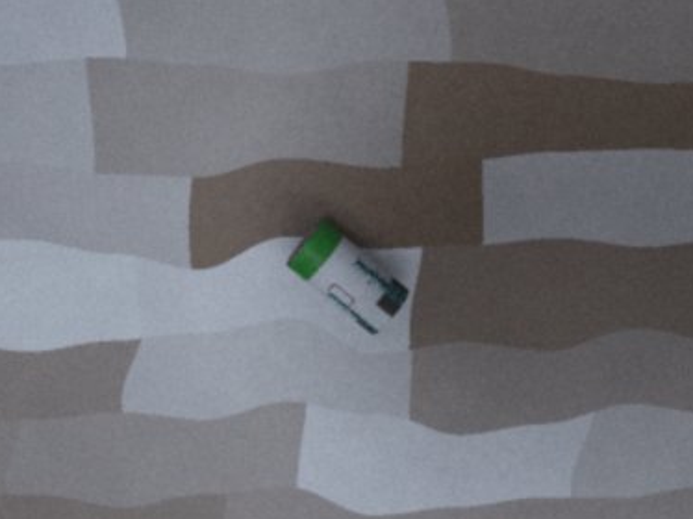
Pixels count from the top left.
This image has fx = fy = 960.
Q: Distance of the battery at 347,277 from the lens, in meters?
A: 0.410 m
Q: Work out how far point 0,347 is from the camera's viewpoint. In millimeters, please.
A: 438 mm
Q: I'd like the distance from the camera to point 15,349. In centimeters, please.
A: 43.8 cm
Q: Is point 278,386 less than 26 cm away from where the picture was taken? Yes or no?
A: No
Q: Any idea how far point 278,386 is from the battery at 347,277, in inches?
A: 2.8 in
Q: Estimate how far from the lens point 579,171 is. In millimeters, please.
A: 431 mm
